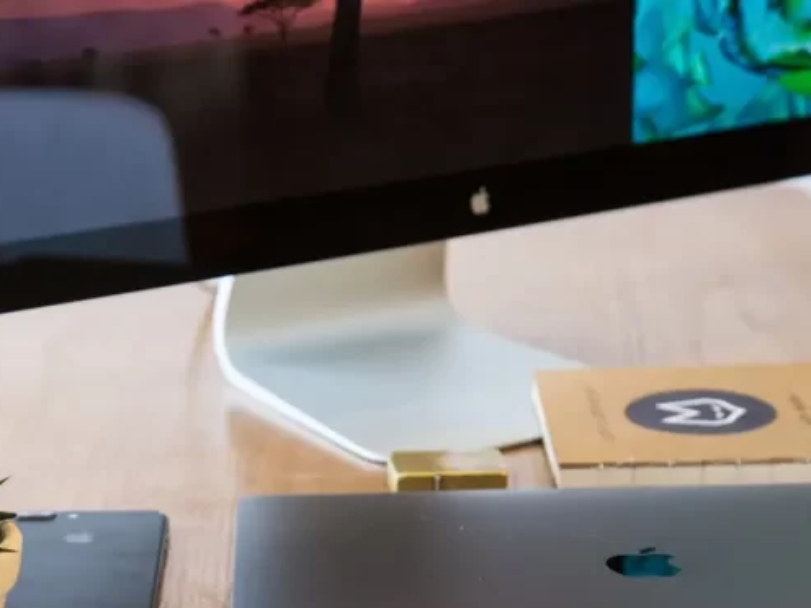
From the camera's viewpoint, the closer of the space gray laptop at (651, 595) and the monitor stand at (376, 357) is the space gray laptop.
